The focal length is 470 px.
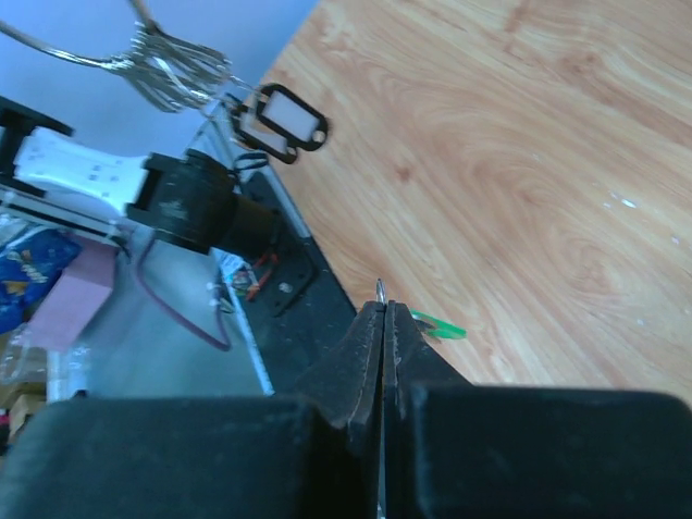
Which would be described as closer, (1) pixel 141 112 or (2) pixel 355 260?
(2) pixel 355 260

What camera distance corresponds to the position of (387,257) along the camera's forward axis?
420 millimetres

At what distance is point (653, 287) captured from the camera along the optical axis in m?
0.27

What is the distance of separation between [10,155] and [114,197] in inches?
6.41

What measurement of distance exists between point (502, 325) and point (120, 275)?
0.66m

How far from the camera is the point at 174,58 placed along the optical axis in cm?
22.3

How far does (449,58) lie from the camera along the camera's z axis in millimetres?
440

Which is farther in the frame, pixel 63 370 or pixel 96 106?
pixel 63 370

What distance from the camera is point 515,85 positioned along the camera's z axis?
0.38 meters

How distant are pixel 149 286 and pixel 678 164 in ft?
2.19

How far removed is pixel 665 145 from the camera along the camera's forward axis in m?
0.28

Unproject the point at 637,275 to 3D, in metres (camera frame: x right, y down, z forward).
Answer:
(0.181, 0.010, 0.275)

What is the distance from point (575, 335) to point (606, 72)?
0.643 ft

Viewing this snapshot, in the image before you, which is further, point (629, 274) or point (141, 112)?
point (141, 112)

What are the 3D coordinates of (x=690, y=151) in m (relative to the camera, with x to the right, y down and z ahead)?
(0.217, -0.068, 0.274)

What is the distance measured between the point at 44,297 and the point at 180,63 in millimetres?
663

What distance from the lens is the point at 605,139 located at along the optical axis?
313 millimetres

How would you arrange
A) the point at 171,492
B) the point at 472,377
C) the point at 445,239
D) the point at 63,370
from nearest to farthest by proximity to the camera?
1. the point at 171,492
2. the point at 472,377
3. the point at 445,239
4. the point at 63,370

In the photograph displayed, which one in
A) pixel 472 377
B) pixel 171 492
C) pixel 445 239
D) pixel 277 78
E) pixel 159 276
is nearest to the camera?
pixel 171 492

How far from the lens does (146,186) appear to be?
0.45m

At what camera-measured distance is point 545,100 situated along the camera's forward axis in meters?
0.35

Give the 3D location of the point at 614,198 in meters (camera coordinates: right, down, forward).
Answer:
(0.180, -0.041, 0.298)

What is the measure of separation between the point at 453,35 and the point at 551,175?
19.8 centimetres
